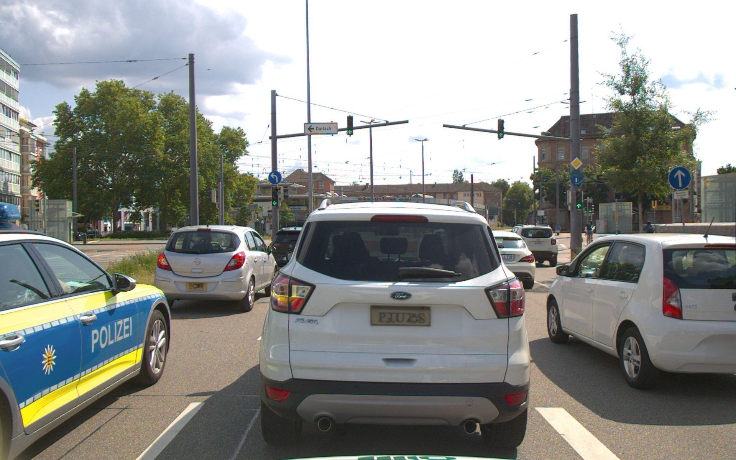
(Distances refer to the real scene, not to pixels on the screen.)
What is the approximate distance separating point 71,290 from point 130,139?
78.1 metres

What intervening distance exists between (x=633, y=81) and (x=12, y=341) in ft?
67.0

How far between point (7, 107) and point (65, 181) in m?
11.7

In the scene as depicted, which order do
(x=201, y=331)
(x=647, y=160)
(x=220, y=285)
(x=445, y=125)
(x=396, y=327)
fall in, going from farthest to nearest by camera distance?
(x=445, y=125)
(x=647, y=160)
(x=220, y=285)
(x=201, y=331)
(x=396, y=327)

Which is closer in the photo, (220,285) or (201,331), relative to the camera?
(201,331)

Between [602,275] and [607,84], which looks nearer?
[602,275]

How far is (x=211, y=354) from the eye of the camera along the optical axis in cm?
726

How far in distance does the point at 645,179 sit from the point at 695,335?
14.4m

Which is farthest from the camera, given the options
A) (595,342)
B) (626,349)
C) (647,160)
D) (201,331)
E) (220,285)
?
(647,160)

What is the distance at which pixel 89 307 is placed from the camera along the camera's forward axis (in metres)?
4.48

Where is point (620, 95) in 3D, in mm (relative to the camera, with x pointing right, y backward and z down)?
(8140, -20489, -4133)

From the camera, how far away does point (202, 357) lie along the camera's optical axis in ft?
24.0

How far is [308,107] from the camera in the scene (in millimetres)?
35095

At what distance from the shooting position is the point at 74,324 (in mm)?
4142

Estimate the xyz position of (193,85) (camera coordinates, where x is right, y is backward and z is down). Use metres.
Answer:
(-6.29, -21.55, -4.67)

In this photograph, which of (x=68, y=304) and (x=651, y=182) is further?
(x=651, y=182)

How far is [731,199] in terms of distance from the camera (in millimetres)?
37917

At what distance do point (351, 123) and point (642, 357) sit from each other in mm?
22551

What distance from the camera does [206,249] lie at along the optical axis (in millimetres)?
11073

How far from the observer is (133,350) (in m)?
5.19

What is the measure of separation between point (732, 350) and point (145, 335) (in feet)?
16.9

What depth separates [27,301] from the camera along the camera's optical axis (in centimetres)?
385

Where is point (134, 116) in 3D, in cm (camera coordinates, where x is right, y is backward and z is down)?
(-2970, -7686, -1301)
